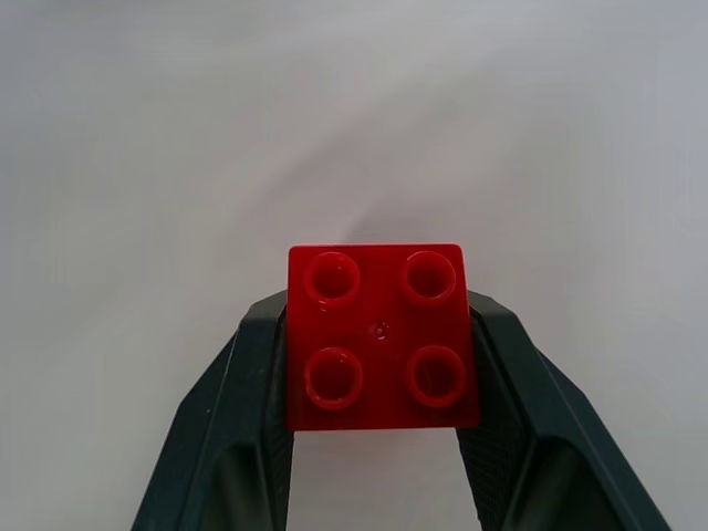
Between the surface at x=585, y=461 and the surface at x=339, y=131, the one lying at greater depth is the surface at x=339, y=131.
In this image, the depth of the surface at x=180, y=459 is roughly 2.3 inches.
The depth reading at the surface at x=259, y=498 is 2.4 inches.
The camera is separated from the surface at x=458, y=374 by 2.8 inches.
